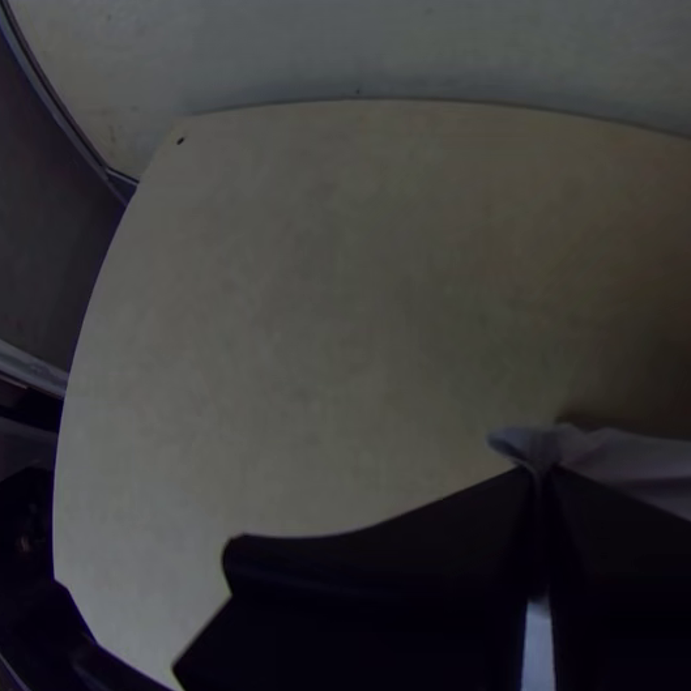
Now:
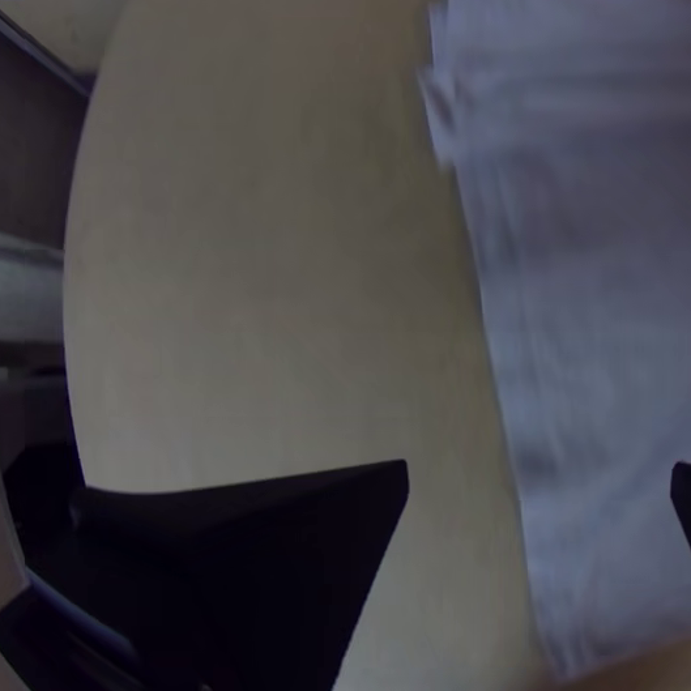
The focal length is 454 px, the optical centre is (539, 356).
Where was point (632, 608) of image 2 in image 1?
out of view
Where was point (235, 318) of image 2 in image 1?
out of view
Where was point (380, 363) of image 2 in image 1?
out of view
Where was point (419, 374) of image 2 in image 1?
out of view
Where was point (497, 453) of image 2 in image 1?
out of view
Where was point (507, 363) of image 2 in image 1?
out of view
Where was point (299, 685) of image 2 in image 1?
on the gripper
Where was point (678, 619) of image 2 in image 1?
out of view
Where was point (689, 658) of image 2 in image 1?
out of view
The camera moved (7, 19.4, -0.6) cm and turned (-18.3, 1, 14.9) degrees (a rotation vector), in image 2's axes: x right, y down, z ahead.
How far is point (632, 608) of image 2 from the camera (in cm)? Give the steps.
Same point in image 1: out of view, so can't triangulate
Depth by eye ~ 21.1 cm
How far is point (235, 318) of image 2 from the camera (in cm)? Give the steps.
Same point in image 1: out of view, so can't triangulate
Depth by eye ~ 19.5 cm
